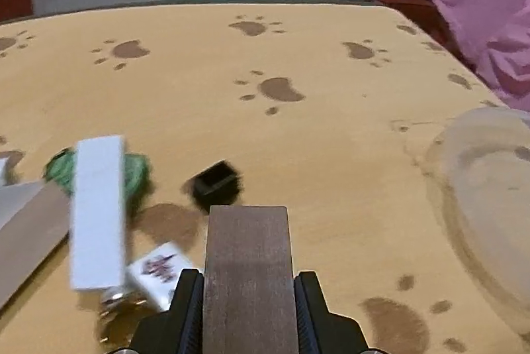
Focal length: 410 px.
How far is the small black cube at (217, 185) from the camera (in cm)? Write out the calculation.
True size ≈ 3.0 cm
Opposite edges: (193, 198), (237, 176)
Apparent size = sqrt((237 - 193)^2 + (198 - 176)^2) = 49 px
Distance = focal length * true size / apparent size = 410 * 3.0 / 49 = 25.1 cm
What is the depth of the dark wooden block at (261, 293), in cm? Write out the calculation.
True size ≈ 2.5 cm
Opposite edges: (204, 293), (293, 293)
Apparent size = 293 - 204 = 89 px
Distance = focal length * true size / apparent size = 410 * 2.5 / 89 = 11.5 cm
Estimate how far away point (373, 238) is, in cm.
24.9
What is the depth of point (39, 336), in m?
0.182
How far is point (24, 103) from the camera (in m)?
0.326
